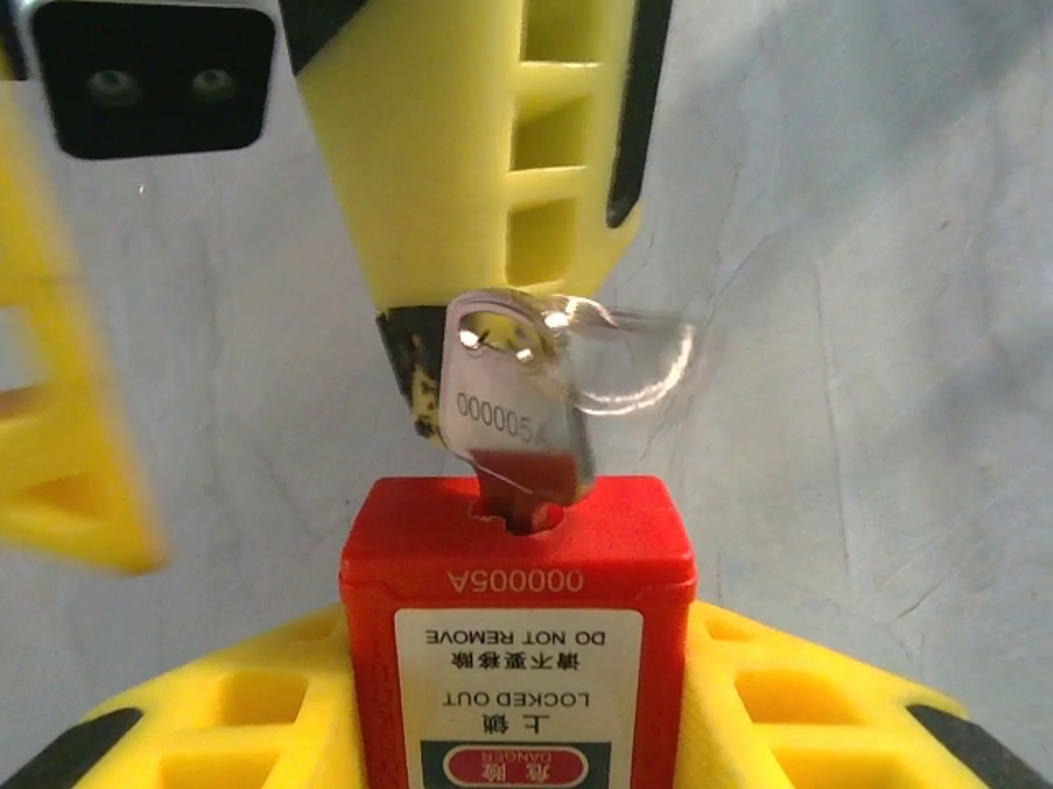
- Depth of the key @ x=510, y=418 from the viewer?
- The distance from the camera to the key @ x=510, y=418 is 7.1 cm.
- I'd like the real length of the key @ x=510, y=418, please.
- The length of the key @ x=510, y=418 is about 2.7 cm.
